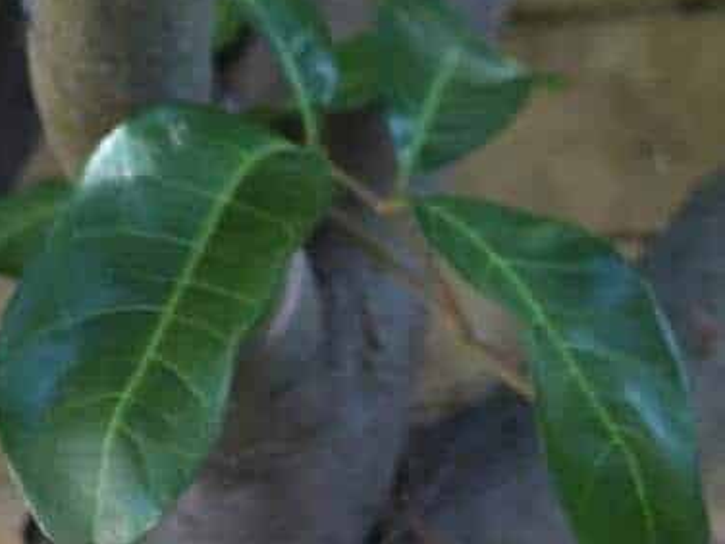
| the leaf stem at pixel 434,299 observed depth | 101cm. |
| the large glossy leaf at pixel 145,313 depth (from camera) | 91cm. |
| pixel 583,259 camera range | 96cm. |
| estimated depth of pixel 284,188 | 95cm. |
| pixel 149,380 depth from viewpoint | 89cm. |
| distance from camera to pixel 303,454 | 108cm. |
